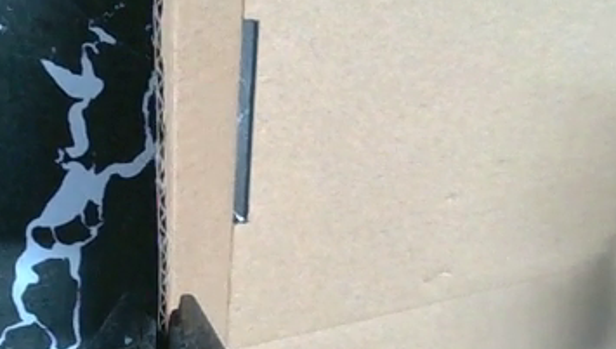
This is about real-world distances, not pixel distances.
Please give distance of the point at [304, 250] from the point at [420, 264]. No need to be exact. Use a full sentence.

The estimated distance from the point at [420, 264] to the point at [304, 250] is 4 centimeters.

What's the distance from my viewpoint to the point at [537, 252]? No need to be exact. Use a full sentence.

The point at [537, 252] sits 24 centimeters from the camera.

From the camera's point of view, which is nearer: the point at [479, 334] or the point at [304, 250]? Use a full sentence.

In the depth comparison of the point at [479, 334] and the point at [304, 250], the closer one is the point at [304, 250].

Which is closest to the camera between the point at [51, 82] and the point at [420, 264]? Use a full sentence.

Checking the point at [51, 82] against the point at [420, 264], the one with less depth is the point at [51, 82].

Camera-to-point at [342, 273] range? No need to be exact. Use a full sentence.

In camera coordinates, the point at [342, 273] has a depth of 20 centimeters.

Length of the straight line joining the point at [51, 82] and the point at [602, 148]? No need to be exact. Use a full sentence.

Going straight from the point at [51, 82] to the point at [602, 148] covers 16 centimeters.

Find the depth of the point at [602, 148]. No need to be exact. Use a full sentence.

The distance from the camera to the point at [602, 148] is 23 centimeters.

